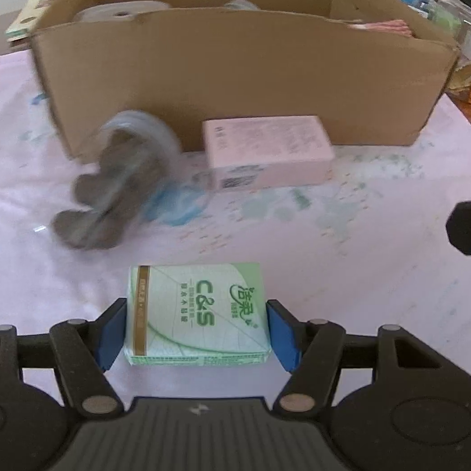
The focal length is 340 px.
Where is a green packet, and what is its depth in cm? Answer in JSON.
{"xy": [188, 314], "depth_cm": 13.8}
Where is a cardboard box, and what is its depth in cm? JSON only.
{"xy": [251, 152], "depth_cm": 19.7}
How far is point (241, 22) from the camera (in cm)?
15.3
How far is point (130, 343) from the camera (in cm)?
13.0
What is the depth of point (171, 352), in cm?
12.9
